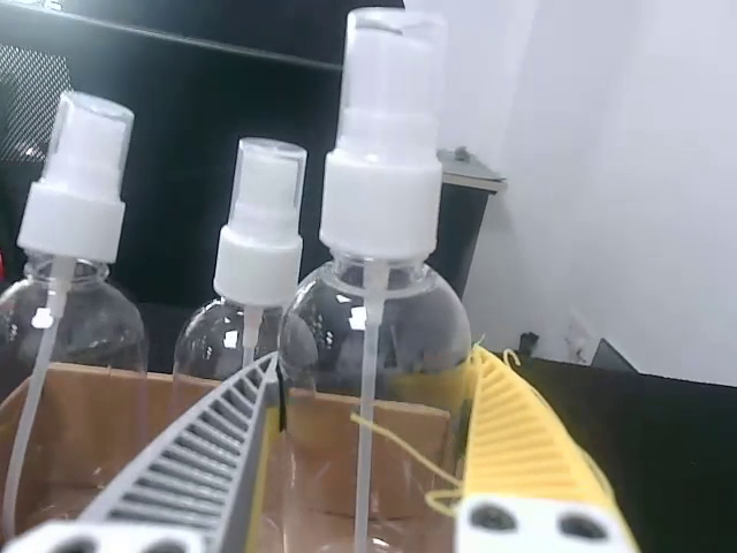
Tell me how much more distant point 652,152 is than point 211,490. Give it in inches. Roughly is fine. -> 38
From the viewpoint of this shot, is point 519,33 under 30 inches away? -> Nope
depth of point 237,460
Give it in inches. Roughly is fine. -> 4
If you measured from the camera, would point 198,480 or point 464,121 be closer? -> point 198,480
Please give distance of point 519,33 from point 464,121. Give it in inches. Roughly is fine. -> 11
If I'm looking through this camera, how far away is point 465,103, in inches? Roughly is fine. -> 63
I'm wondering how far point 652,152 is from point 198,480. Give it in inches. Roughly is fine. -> 47
